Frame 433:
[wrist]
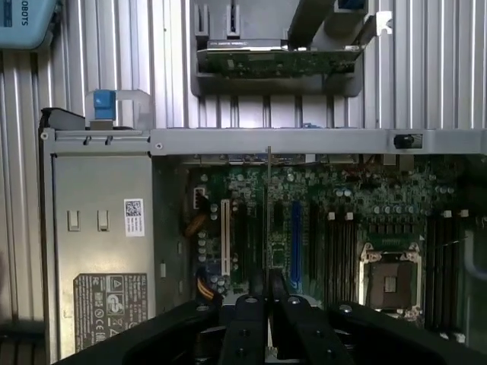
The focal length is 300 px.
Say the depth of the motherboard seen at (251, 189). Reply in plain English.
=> The camera is 35.2 cm from the motherboard seen at (251, 189).
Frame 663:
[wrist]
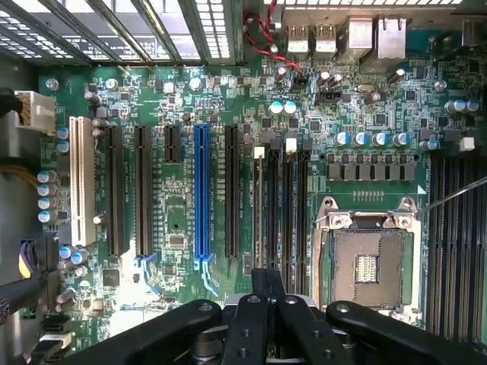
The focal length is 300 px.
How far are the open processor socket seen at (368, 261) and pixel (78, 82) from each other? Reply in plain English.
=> roughly 24.0 cm
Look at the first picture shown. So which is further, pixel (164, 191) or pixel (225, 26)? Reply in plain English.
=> Pixel (225, 26) is further.
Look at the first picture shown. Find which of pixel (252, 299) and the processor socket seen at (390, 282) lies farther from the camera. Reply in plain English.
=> The processor socket seen at (390, 282) is deeper.
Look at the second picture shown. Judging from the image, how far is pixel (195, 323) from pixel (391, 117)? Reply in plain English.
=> roughly 18.8 cm
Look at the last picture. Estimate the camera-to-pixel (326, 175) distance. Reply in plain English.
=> 21.0 cm, roughly.
